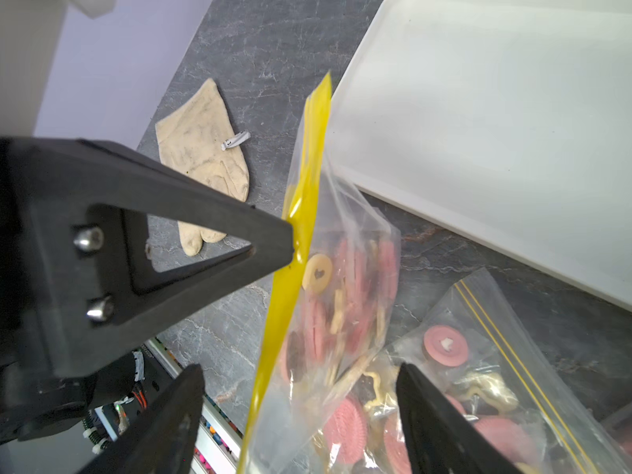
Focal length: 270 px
Input: Tell me the distance from the viewpoint to the point at [442, 371].
[A] 61.0 cm
[B] 101.6 cm
[C] 36.7 cm
[D] 22.1 cm
Output: [D] 22.1 cm
Input: Depth reading at the point at [464, 157]?
[A] 27.0 cm
[B] 14.4 cm
Output: [A] 27.0 cm
Input: Is the separation between the point at [199, 416] and the camera under 5.1 cm?
[A] No
[B] Yes
Output: [A] No
Input: Estimate the distance that separates the point at [464, 157] and the point at [199, 416].
[A] 127.5 cm
[B] 60.8 cm
[C] 29.0 cm
Output: [C] 29.0 cm
Input: What's the camera's distance to the point at [262, 257]?
[A] 9.0 cm
[B] 5.2 cm
Output: [A] 9.0 cm
Input: Has the point at [288, 23] got more than 20 cm of space between it and the camera?
[A] No
[B] Yes
Output: [B] Yes
